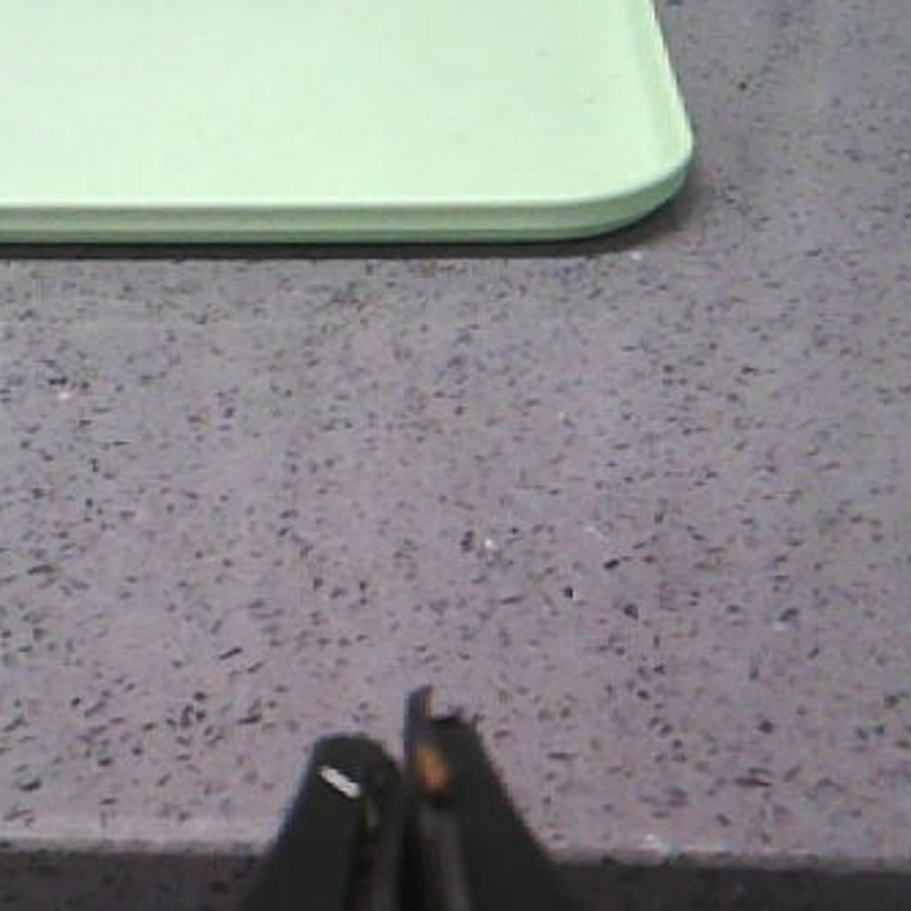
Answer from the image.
Measured from the fingertips, the green tray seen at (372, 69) is 0.318 m away.
